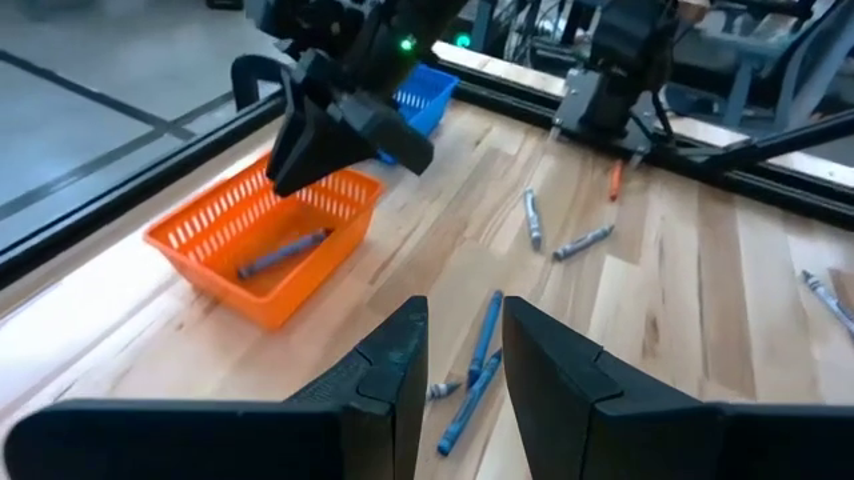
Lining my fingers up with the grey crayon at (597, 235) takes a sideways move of 16 cm to the right.
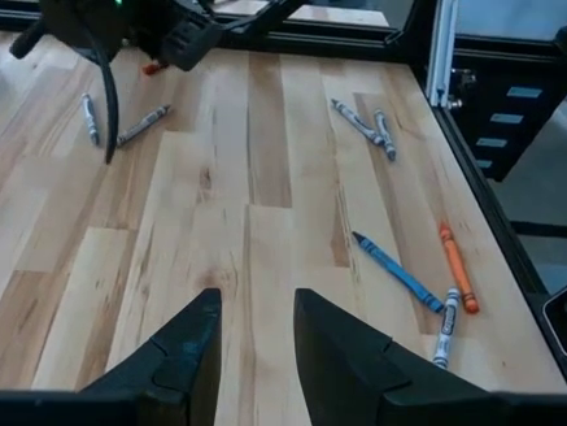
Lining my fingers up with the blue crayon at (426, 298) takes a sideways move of 15 cm to the right.
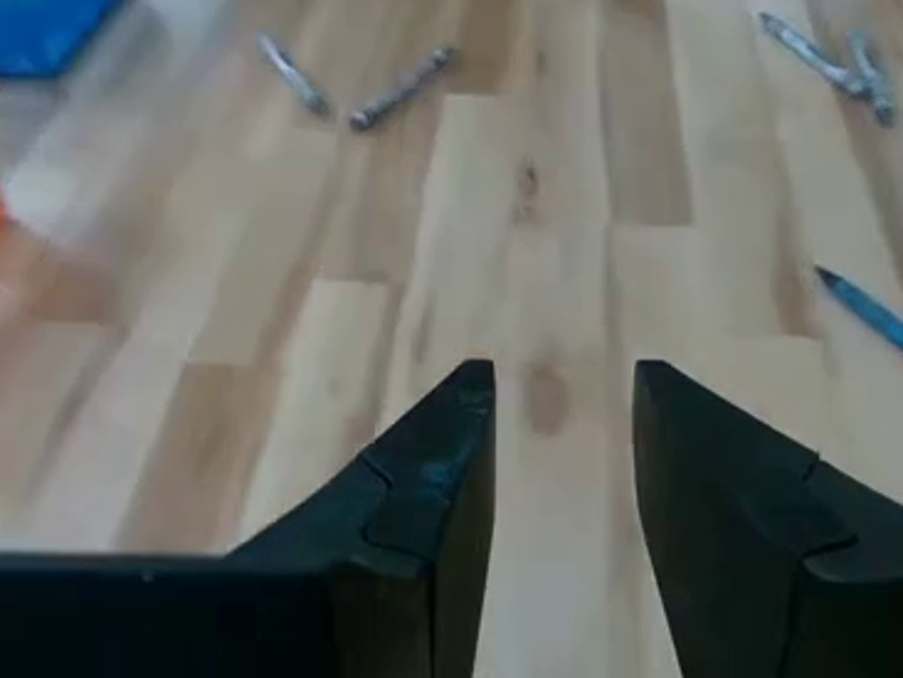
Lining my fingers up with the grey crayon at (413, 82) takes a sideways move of 6 cm to the left.
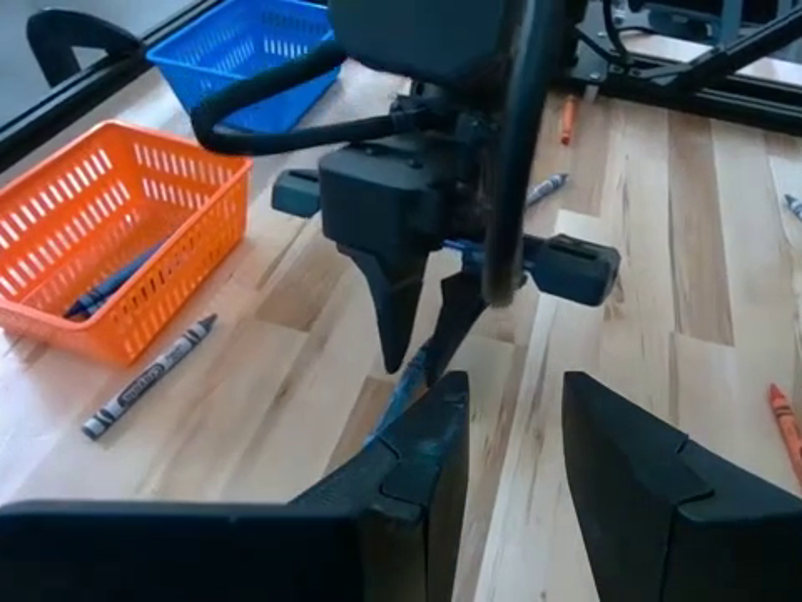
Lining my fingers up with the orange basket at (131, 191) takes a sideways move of 25 cm to the left.
